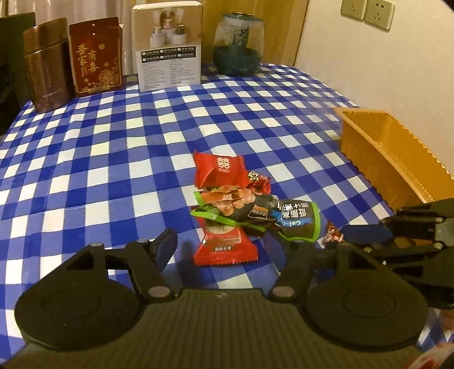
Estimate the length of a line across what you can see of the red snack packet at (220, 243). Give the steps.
Actual size ≈ 4.5 cm
Edge pixels: (201, 242), (256, 247)
Size in pixels = √((256 − 201)² + (247 − 242)²) = 55 px
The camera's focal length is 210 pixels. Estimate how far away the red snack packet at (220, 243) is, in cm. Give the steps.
Distance from the camera = focal length × actual size / size in pixels = 210 × 4.5 / 55 = 17.2 cm
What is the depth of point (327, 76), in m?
0.55
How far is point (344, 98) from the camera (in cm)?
49.8
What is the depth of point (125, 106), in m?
0.34
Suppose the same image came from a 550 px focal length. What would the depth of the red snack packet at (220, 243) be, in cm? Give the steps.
Distance from the camera = focal length × actual size / size in pixels = 550 × 4.5 / 55 = 45.0 cm
